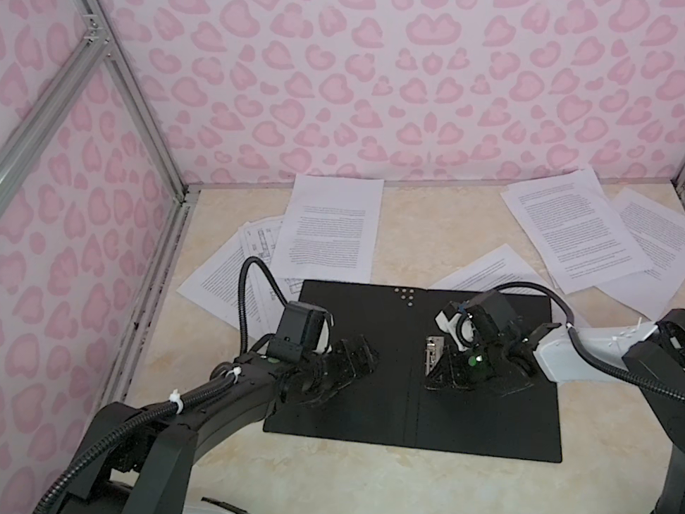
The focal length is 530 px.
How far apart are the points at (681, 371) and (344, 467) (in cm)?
54.5
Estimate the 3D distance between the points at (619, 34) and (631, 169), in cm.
36.7
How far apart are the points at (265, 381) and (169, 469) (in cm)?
18.9
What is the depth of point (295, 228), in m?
1.155
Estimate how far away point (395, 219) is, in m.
1.170
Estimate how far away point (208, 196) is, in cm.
123.0
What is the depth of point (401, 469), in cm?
83.4
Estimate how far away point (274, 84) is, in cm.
107.1
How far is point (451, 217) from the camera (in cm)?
117.8
